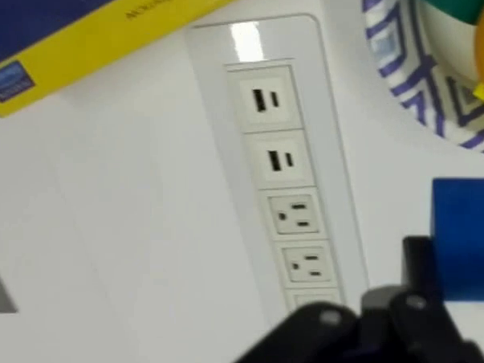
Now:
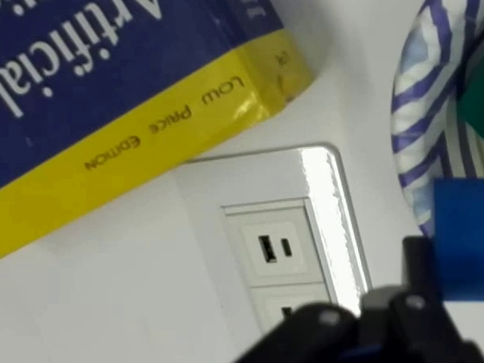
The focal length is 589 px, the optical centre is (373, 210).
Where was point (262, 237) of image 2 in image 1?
[256, 90]
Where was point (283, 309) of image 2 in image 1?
[268, 152]
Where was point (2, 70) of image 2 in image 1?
out of view
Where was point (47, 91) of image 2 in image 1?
out of view
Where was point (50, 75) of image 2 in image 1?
out of view
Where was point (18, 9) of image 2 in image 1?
out of view
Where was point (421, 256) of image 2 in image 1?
on the gripper
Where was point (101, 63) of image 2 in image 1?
out of view
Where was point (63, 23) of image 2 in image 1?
out of view
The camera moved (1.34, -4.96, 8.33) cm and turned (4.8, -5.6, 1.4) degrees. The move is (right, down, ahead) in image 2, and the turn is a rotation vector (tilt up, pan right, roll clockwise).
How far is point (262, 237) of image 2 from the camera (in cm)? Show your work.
Match in image 1: (256, 90)
Lens distortion: small
Without the rotation = (256, 90) rotated by (-4.8, 5.6, -1.4) degrees = (314, 144)
Disparity in y = 144 - 237 = -93 px
Pixels from centre = 144 - 210 = -66 px
Depth = (focal length * move down - pixels from centre * move ahead) / disparity = (589 * (-4.96) - (-66) * 8.33) / (-93) = (-2921.44 - (-549.78)) / (-93) = -2371.66 / (-93) = 25.5 cm
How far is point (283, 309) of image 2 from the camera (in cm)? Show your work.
Match in image 1: (268, 152)
Lens distortion: small
Without the rotation = (268, 152) rotated by (-4.8, 5.6, -1.4) degrees = (326, 204)
Disparity in y = 204 - 309 = -105 px
Pixels from centre = 204 - 210 = -6 px
Depth = (focal length * move down - pixels from centre * move ahead) / disparity = (589 * (-4.96) - (-6) * 8.33) / (-105) = (-2921.44 - (-49.98)) / (-105) = -2871.46 / (-105) = 27.3 cm
